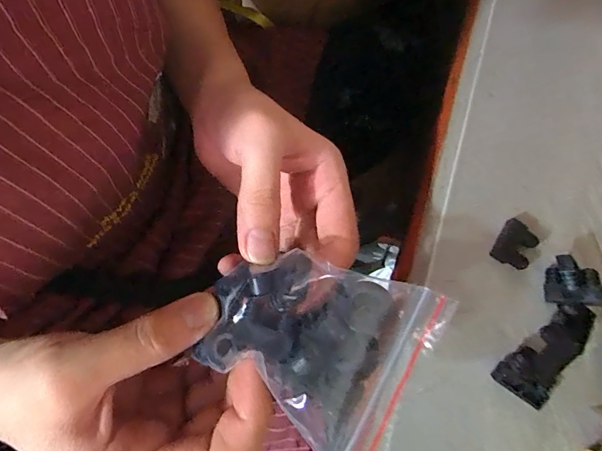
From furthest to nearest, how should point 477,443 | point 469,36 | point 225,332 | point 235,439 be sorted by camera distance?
point 469,36
point 477,443
point 225,332
point 235,439

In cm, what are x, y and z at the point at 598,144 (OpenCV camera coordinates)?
(19.7, -5.5, 25.6)

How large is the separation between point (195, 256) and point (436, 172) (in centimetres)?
20.6

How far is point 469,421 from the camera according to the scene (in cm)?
20.2

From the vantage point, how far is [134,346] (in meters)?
0.152

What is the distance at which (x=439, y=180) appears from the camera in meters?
0.240

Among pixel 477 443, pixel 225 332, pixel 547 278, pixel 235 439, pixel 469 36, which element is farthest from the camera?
pixel 469 36

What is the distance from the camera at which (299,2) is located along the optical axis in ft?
1.247

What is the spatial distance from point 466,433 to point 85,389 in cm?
18.1

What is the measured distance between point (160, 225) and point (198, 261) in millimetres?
47

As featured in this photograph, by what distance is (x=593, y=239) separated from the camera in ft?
0.781

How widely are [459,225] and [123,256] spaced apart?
9.57 inches

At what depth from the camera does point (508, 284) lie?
0.724ft

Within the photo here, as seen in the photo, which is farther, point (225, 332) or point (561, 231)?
point (561, 231)

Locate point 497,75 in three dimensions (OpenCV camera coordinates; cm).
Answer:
(13.5, -10.5, 25.9)

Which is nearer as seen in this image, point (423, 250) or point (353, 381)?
point (353, 381)

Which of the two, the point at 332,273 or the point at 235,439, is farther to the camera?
the point at 332,273

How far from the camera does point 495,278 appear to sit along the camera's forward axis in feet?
0.725

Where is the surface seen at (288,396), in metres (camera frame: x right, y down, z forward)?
(-0.006, 0.068, 0.153)

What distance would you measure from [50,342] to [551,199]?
0.281 meters

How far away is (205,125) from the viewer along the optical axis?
0.213 metres

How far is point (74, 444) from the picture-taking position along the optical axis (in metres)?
0.142

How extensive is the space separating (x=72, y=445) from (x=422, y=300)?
0.503 ft
